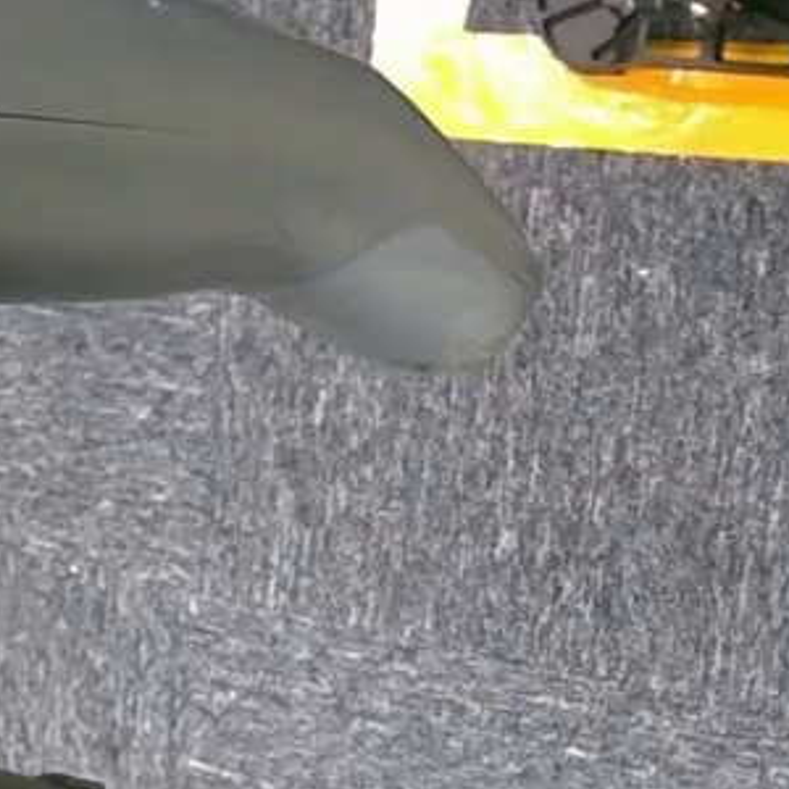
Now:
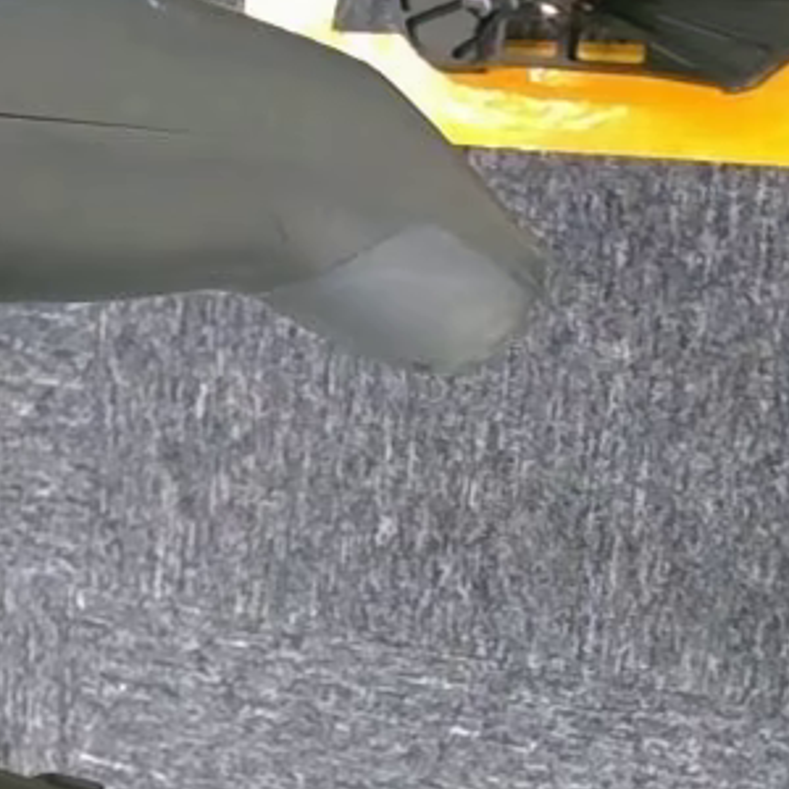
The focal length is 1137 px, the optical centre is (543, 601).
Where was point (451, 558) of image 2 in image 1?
[572, 575]
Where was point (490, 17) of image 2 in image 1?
[632, 16]
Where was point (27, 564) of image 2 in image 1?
[141, 568]
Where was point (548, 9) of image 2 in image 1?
[697, 8]
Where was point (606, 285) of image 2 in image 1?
[744, 295]
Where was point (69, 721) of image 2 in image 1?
[178, 727]
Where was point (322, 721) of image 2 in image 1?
[434, 737]
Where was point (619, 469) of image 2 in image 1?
[752, 487]
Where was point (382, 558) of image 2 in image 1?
[501, 573]
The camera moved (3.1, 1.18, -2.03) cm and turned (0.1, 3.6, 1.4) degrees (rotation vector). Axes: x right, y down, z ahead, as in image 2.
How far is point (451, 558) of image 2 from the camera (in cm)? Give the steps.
Match in image 1: (572, 575)
Lens distortion: small
Corrected for the turn = (572, 575) rotated by (-0.1, -3.6, -1.4) degrees = (500, 577)
Parallax in x = 500 - 451 = 49 px
Pixels from centre = 500 - 543 = -43 px
Depth = (focal length * move right - pixels from centre * move ahead) / parallax = (1137 * 3.1 - (-43) * (-2.03)) / 49 = (3524.7 - 87.29) / 49 = 3437.41 / 49 = 70.2 cm
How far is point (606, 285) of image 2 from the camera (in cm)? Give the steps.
Match in image 1: (744, 295)
Lens distortion: small
Corrected for the turn = (744, 295) rotated by (-0.1, -3.6, -1.4) degrees = (664, 296)
Parallax in x = 664 - 606 = 58 px
Pixels from centre = 664 - 543 = 121 px
Depth = (focal length * move right - pixels from centre * move ahead) / parallax = (1137 * 3.1 - 121 * (-2.03)) / 58 = (3524.7 - (-245.63)) / 58 = 3770.33 / 58 = 65.0 cm
